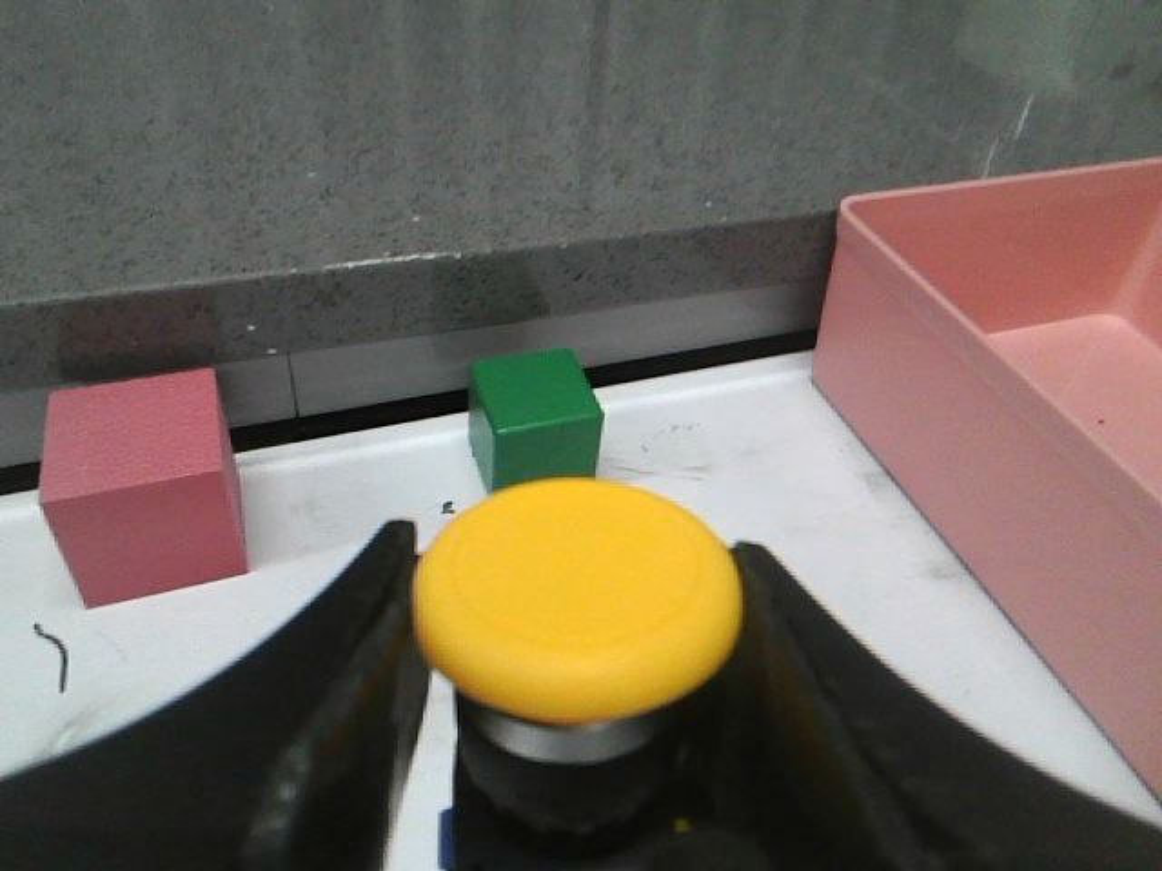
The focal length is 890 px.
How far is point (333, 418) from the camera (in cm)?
42.8
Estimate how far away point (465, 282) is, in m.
0.391
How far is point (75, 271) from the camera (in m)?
0.349
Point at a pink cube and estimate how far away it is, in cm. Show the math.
Location: (138, 472)
Opposite edges: (118, 382), (159, 591)
Span in the image = sqrt((159 - 118)**2 + (591 - 382)**2) = 213 px
Real span ~ 8.3 cm
Depth = focal length * real span / span in the image = 890 * 8.3 / 213 = 34.7 cm
